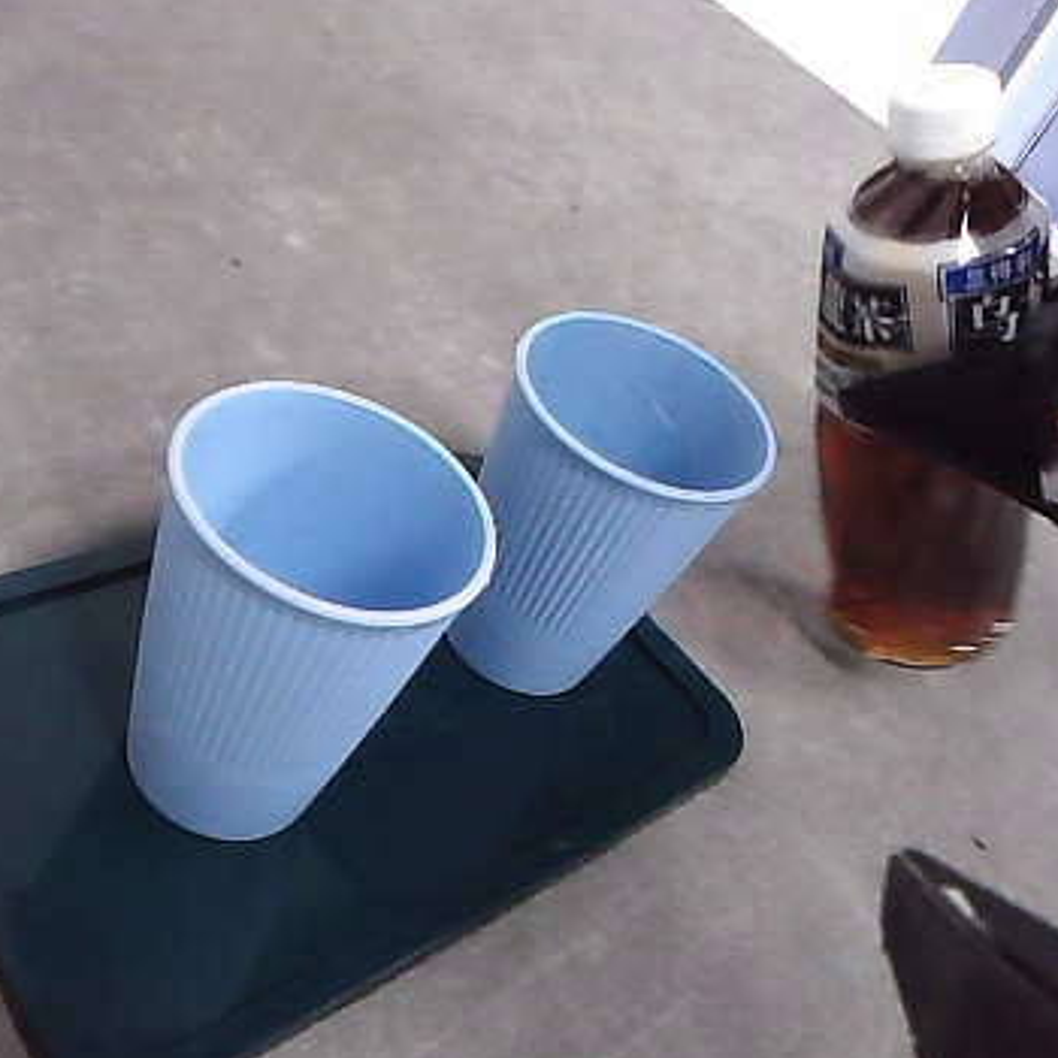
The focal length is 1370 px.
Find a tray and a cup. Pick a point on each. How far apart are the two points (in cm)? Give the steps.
Tray: at (155, 953), depth ≈ 35.3 cm
Cup: at (630, 439), depth ≈ 45.2 cm
Gap in the image plane ≈ 19.9 cm
Depth gap = 45.2 - 35.3 = 9.9 cm
Total distance = sqrt(gap in the image plane^2 + depth gap^2) = sqrt(19.9^2 + 9.9^2) = 22.2 cm
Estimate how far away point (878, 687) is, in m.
0.54
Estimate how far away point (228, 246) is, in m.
0.60
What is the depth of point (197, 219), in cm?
60.8
